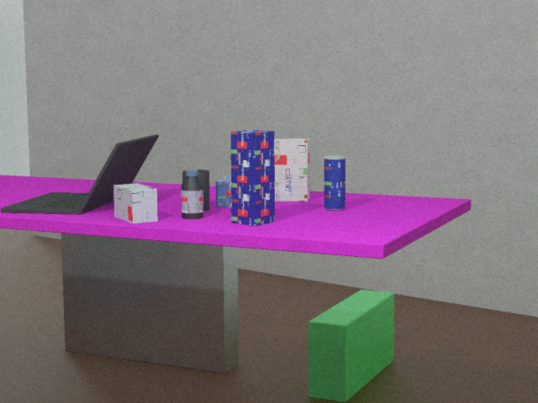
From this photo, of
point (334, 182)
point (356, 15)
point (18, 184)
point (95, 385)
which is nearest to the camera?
point (334, 182)

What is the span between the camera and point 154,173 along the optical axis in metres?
6.670

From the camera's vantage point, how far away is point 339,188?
245.6cm

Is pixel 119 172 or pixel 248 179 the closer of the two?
pixel 248 179

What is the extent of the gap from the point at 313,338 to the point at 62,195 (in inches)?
56.21

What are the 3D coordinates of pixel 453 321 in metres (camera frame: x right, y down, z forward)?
(0.925, 0.601, 4.969)

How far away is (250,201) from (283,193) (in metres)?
0.406

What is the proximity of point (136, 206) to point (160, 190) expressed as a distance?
0.613 m

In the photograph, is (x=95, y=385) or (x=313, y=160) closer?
(x=95, y=385)

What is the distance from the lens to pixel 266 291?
5637 mm

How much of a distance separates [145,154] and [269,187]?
0.533 m

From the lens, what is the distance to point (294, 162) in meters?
2.625

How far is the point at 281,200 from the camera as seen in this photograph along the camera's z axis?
2645 millimetres

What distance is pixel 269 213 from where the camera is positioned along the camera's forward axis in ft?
7.471

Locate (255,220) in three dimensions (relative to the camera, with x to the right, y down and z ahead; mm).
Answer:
(-29, 43, 2239)

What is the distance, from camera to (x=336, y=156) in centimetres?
246.8

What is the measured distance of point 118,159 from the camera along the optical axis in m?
2.454
